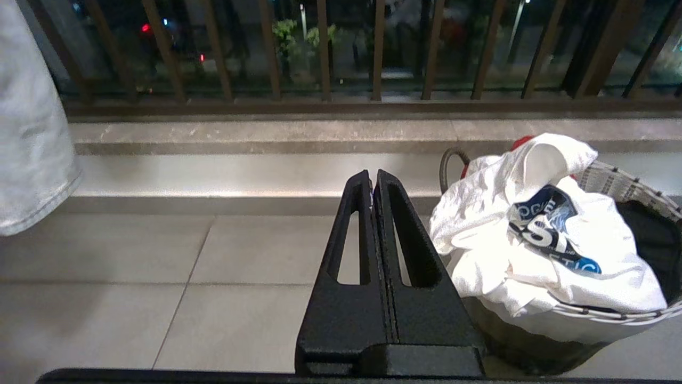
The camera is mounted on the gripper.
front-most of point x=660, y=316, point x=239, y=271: point x=660, y=316
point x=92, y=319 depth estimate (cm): 83
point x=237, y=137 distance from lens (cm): 88
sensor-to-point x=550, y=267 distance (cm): 47
